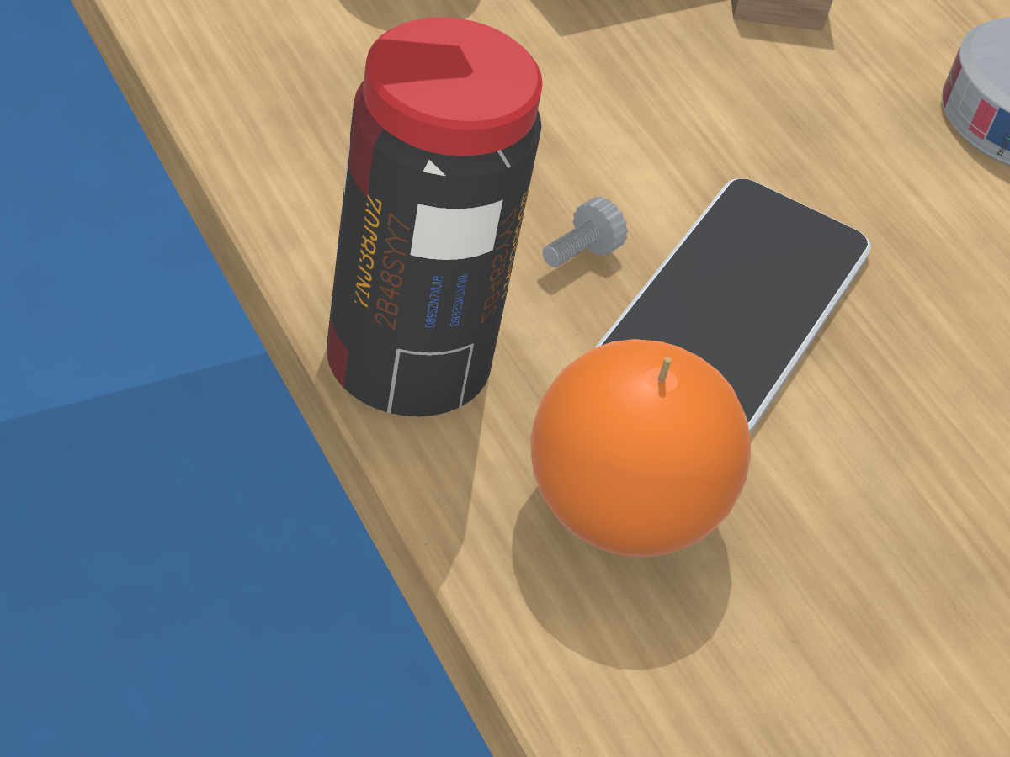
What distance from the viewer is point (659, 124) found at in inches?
32.92

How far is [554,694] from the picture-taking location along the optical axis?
61.4cm

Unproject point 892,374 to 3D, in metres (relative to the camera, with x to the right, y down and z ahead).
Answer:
(0.161, -0.002, 0.745)

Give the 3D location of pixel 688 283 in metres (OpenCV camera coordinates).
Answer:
(0.077, -0.040, 0.753)

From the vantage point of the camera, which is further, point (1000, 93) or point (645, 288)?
point (1000, 93)

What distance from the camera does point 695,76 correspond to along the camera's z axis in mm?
865

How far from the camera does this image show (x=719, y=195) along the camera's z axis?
2.608ft

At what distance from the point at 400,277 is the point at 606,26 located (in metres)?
0.300

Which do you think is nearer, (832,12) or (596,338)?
(596,338)

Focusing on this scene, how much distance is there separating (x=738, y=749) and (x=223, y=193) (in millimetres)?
322

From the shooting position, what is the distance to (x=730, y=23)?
0.900 m

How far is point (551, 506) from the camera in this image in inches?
25.12

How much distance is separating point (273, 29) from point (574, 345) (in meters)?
0.232

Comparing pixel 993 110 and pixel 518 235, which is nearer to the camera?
pixel 518 235

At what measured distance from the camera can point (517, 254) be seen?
761mm

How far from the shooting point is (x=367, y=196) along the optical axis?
0.615 metres

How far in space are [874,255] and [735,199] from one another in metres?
0.066
